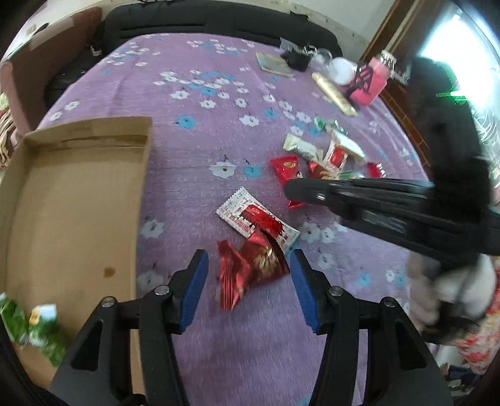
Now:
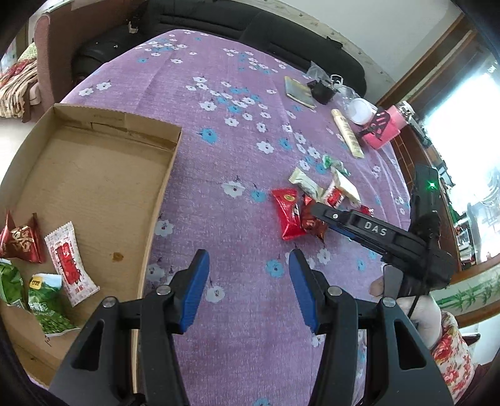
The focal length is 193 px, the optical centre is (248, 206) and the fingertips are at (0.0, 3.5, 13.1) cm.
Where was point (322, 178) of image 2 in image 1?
[318, 140]
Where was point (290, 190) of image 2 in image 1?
[287, 158]
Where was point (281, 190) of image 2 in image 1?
[278, 159]
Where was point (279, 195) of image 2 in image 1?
[277, 164]
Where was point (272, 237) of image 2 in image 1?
[278, 214]
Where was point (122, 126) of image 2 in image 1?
[92, 135]
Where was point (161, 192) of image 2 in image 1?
[139, 188]
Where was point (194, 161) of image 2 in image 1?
[174, 150]
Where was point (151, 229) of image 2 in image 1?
[136, 232]
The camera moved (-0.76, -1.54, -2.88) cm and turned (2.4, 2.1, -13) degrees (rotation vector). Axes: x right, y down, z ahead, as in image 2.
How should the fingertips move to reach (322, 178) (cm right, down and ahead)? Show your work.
Match in image 1: (318, 140)
Lens distortion: too large to triangulate
Depth ≈ 30.1 cm
Right of the camera ≈ 12.2 cm
Down from the camera ≈ -4.6 cm
From the fingertips = (right, down, depth) − fingertips = (12.2, -4.6, 30.1) − (0.0, 3.5, 13.1) = (12.2, -8.1, 17.0) cm
If I closed now, would that point be between the fingertips? no
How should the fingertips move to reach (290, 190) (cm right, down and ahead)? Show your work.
Match in image 1: (287, 158)
Lens distortion: too large to triangulate
Depth ≈ 24.8 cm
Right of the camera = (x − centre x) × depth ÷ focal length = (290 − 248) × 24.8 ÷ 193 = 5.4 cm
Down from the camera = (y − centre y) × depth ÷ focal length = (190 − 206) × 24.8 ÷ 193 = -2.1 cm
From the fingertips = (right, down, depth) − fingertips = (5.4, -2.1, 24.8) − (0.0, 3.5, 13.1) = (5.4, -5.6, 11.7) cm
If I closed now, would that point be between the fingertips? no
